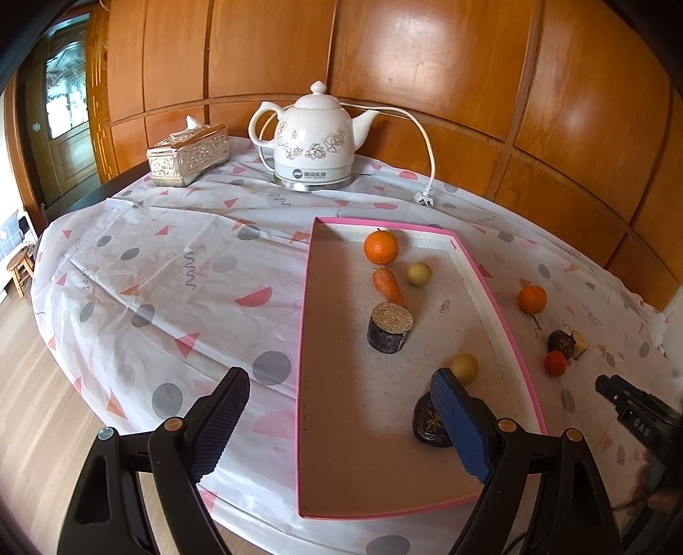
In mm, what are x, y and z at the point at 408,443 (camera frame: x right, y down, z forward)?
(50, 106, 164)

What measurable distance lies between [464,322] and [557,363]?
0.13m

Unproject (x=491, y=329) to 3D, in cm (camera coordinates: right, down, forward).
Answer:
(15.5, 3.3, 23.5)

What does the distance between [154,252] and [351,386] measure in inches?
12.01

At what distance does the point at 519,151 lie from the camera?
37.0cm

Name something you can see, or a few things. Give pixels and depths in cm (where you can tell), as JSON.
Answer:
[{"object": "pink-rimmed tray", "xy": [305, 342]}, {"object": "dark cylinder", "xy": [389, 328], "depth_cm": 20.1}, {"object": "white kettle", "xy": [314, 141], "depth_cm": 36.9}, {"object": "silver tissue box", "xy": [188, 154], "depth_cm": 40.8}, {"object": "carrot", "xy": [387, 287], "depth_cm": 25.1}]

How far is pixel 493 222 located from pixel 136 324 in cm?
57.3

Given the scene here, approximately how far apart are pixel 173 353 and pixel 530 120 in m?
0.65

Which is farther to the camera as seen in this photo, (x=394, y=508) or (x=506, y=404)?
(x=506, y=404)

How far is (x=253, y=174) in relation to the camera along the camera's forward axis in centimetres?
46.7

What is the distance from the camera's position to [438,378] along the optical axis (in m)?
0.11

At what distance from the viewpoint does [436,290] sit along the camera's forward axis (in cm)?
27.9

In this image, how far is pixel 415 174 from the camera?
1.555 feet

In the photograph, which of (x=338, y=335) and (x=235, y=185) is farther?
(x=235, y=185)

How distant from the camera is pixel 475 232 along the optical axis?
36.4 centimetres

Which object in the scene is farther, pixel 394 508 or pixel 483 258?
pixel 483 258

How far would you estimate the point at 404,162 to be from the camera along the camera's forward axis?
0.49m

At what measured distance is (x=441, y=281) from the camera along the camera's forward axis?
0.29m
